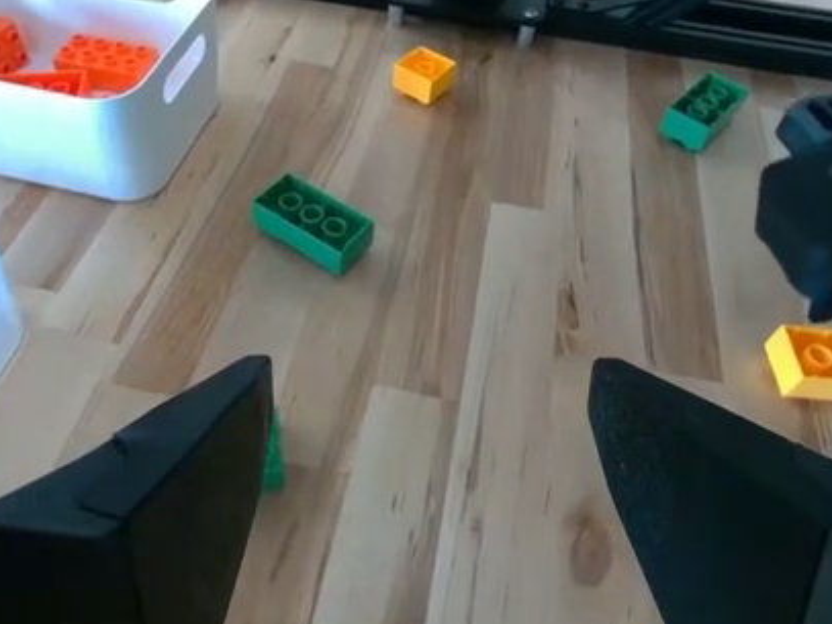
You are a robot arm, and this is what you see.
Q1. To set a cup at the far left of the pair in the image, next to which object should it go, the green block at column 307, row 219 or the red-orange block at column 117, row 62?
1: the green block
2: the red-orange block
A1. 2: the red-orange block

Q2. With the photo rotated by one half turn, is the green block at column 307, row 219 to the left or right of the red-orange block at column 117, row 62?
1: right
2: left
A2. 2: left

